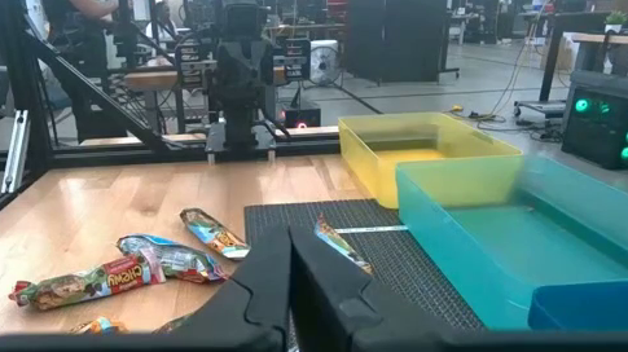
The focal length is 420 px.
I'd like the distance from the camera to the blue bin @ (607, 306). [metres] Number only. 0.275
Is the gripper going to be short of the white strip @ (400, 227) even after moving 0.7 metres in the direction it points? (yes/no) No.
For alignment with the blue bin @ (607, 306), what lateral step should the arm take (metres)? right 0.225
To aim at the blue bin @ (607, 306), must I shift up or down in what my camera sees? down
If you want to line up with the white strip @ (400, 227), is it a left or a right move? right
